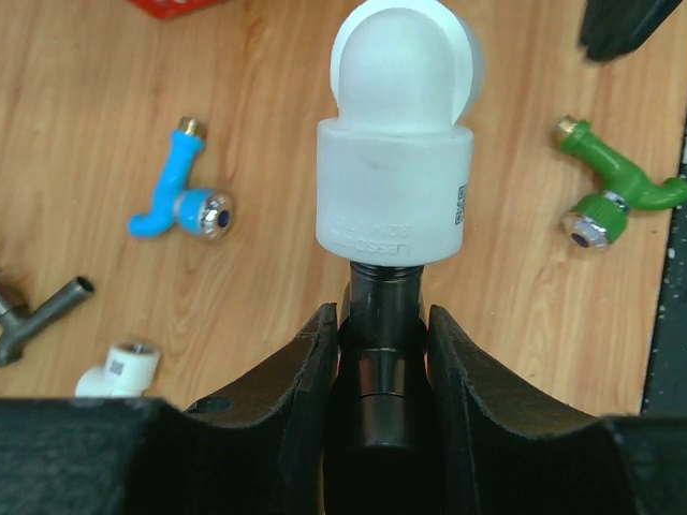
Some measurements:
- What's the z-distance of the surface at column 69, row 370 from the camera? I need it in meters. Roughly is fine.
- ~0.43 meters
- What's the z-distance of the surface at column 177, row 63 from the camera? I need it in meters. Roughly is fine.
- ~0.43 meters
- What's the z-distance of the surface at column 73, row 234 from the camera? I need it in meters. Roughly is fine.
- ~0.44 meters
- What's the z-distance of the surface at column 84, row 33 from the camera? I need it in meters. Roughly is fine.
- ~0.46 meters
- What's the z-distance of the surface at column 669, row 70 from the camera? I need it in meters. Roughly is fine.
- ~0.34 meters
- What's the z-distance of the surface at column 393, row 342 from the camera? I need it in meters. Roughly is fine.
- ~0.12 meters
